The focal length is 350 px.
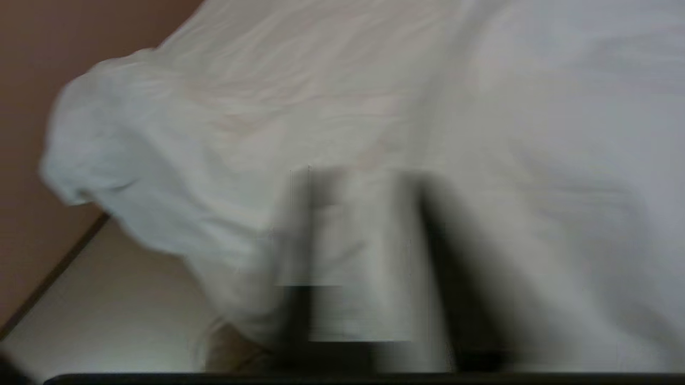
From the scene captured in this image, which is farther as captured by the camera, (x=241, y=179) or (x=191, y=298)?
(x=191, y=298)

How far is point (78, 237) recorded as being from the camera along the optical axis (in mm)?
1656

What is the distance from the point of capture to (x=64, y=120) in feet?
2.835

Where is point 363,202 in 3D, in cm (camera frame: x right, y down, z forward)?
(2.5, 1.0, 44.6)

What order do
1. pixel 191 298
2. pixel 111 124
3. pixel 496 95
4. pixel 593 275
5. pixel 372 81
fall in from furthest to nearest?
1. pixel 191 298
2. pixel 111 124
3. pixel 372 81
4. pixel 496 95
5. pixel 593 275

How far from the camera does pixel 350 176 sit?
0.463 m

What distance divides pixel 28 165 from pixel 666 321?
1969mm

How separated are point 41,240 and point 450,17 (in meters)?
1.871

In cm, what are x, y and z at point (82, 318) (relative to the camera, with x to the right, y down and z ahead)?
(-113.2, 53.3, 148.5)

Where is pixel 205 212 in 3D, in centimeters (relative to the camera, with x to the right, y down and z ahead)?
(-20.1, 2.5, 50.3)

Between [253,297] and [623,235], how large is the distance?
0.419m

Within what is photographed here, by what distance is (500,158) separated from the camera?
0.324 metres

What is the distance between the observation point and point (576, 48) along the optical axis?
376 mm

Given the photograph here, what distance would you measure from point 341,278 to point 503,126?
9.70 inches

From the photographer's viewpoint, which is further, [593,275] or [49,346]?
[49,346]

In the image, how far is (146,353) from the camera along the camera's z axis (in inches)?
49.61

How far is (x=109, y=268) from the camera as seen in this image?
1601 millimetres

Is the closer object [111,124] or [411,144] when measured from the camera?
[411,144]

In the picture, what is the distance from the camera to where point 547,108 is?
32.4 cm

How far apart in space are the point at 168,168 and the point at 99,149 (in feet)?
1.357

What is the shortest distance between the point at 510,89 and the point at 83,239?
1.989m

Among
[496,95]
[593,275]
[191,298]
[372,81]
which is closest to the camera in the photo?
[593,275]

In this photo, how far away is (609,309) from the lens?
0.835 feet
